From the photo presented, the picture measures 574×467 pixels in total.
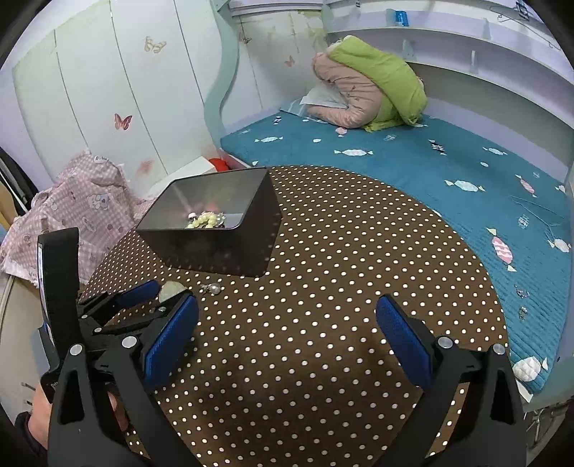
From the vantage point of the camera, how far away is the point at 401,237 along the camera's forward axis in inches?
8.20

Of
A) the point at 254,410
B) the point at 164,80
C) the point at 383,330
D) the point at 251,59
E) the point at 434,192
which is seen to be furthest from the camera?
the point at 251,59

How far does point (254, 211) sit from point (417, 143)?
40.65 inches

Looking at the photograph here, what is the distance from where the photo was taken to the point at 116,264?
0.283 metres

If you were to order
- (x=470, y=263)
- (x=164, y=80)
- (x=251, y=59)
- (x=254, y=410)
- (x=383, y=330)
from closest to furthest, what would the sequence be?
(x=383, y=330) → (x=254, y=410) → (x=470, y=263) → (x=164, y=80) → (x=251, y=59)

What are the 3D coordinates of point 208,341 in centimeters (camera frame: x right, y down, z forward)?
(-7.1, 9.8, 17.6)

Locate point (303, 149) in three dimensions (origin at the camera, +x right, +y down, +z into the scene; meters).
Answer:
(0.082, -0.402, 1.005)

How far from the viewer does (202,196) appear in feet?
0.910

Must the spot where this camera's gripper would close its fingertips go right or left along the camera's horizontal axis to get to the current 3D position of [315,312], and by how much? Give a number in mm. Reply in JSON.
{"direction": "right", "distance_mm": 23}

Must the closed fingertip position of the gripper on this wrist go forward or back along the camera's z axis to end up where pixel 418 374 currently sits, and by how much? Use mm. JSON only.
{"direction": "back", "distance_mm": 70}

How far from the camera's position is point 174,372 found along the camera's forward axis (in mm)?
156

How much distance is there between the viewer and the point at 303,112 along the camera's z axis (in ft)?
4.387

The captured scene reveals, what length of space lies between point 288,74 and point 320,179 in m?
1.508

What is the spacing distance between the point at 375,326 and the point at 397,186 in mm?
664

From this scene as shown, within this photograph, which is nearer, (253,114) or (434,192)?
(434,192)

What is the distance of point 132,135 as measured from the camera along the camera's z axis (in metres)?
1.013

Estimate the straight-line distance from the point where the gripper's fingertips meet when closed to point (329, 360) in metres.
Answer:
0.069

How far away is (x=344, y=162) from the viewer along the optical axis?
0.858 m

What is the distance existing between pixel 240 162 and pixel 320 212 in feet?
3.227

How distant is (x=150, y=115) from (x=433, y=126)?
170.3 centimetres

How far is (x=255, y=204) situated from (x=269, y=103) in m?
1.522

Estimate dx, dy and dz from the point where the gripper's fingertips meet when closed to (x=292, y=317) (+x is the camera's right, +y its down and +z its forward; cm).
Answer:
(0.4, 3.4, 5.0)

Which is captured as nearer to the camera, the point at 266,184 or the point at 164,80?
the point at 266,184

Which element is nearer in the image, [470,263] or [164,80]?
[470,263]

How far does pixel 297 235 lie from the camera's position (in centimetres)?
24.5

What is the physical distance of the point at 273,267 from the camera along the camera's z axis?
0.221m

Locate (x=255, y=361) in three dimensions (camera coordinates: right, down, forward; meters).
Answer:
(-0.025, 0.103, 0.157)
